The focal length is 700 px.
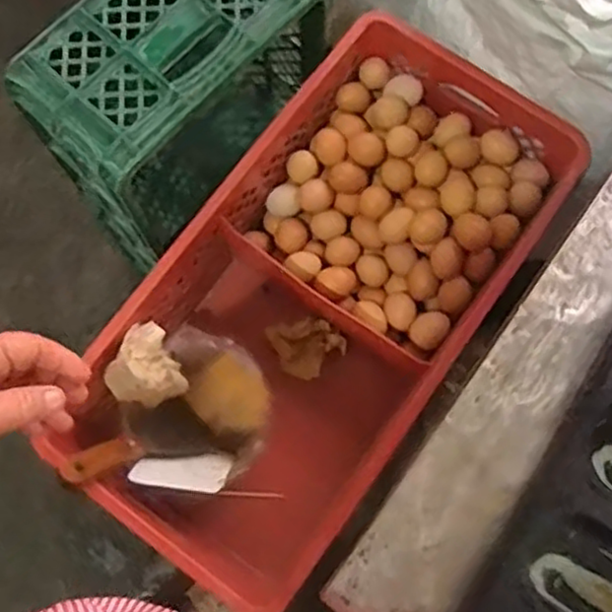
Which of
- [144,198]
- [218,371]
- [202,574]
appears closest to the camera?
[202,574]

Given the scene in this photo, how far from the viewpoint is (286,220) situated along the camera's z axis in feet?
3.03

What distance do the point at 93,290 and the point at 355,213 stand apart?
63.4 centimetres

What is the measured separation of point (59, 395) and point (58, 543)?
3.089 feet

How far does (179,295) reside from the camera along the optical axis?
0.86m

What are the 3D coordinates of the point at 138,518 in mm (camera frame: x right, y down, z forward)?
(-171, 217, 715)

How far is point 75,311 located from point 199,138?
46.2 cm

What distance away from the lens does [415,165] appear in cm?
88.7

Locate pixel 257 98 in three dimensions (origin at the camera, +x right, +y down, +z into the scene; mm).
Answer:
(-73, -313, 1058)

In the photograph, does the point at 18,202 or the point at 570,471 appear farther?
the point at 18,202

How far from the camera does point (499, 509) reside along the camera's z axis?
53.5cm

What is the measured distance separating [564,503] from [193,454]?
438 millimetres

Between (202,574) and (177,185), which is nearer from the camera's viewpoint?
(202,574)

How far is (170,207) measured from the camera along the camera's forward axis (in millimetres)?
1061

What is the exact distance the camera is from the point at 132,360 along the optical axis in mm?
759

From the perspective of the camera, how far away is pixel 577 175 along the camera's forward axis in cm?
82.2

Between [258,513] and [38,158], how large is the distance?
36.08 inches

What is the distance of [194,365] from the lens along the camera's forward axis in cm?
85.3

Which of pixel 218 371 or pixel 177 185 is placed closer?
pixel 218 371

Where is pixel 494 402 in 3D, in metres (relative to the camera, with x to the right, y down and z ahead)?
(0.150, 0.077, 0.559)

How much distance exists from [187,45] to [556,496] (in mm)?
570

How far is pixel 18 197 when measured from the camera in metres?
1.42

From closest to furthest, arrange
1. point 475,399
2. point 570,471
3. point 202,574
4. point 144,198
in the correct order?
1. point 570,471
2. point 475,399
3. point 202,574
4. point 144,198
